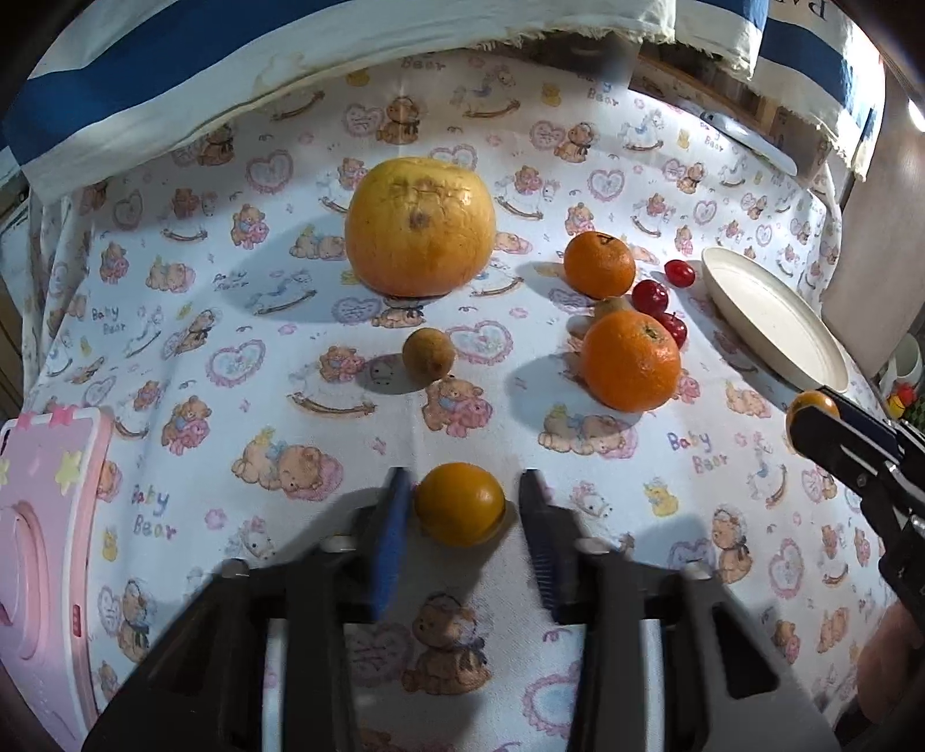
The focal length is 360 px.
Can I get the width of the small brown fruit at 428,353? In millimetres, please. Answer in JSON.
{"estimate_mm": 23}
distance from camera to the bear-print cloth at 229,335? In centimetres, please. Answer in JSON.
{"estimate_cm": 17.4}
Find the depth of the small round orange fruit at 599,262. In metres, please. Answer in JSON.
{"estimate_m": 0.199}
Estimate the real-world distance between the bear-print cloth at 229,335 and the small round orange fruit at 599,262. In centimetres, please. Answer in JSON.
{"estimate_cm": 22.7}
